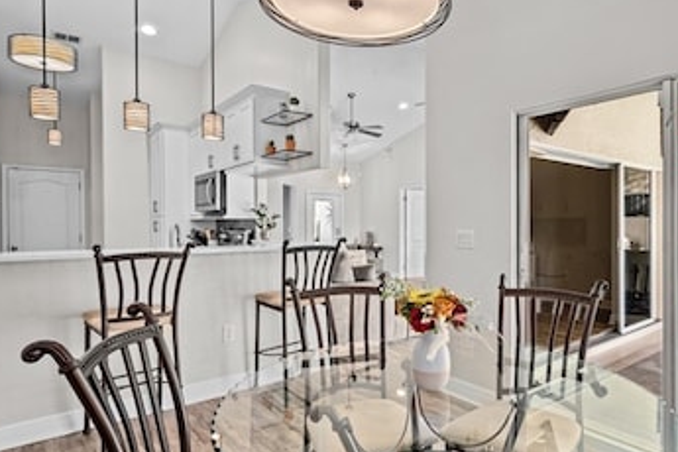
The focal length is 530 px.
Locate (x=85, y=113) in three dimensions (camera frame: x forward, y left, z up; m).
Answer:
(9.23, 4.00, 1.83)

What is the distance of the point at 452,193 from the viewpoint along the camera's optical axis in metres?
3.58

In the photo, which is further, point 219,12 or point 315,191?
point 315,191

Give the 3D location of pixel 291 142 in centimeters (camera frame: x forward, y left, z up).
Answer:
(541, 43, 83)

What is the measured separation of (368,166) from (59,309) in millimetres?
8912

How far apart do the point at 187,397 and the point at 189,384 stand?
93 mm

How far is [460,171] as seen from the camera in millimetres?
3534

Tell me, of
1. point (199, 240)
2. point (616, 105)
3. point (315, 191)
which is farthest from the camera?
point (315, 191)

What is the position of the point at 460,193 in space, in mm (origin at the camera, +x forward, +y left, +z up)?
(3528, -845, 221)

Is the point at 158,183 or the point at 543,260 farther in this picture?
the point at 158,183

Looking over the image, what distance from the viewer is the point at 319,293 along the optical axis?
101 inches

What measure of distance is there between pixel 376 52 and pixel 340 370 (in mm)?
4238

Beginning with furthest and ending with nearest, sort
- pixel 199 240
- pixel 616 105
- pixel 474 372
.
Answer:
pixel 199 240 → pixel 616 105 → pixel 474 372

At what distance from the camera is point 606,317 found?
2.82 m

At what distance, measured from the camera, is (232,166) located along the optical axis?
250 inches

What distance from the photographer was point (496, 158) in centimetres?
330

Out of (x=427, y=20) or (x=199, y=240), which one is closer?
(x=427, y=20)

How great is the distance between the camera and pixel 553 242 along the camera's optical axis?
3.20 meters

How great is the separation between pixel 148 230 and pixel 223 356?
3893 millimetres

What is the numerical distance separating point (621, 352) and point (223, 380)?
8.91ft

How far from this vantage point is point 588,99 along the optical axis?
2806 mm

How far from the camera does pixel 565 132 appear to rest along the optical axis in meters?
3.05

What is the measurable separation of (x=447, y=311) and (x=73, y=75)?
7.62 metres
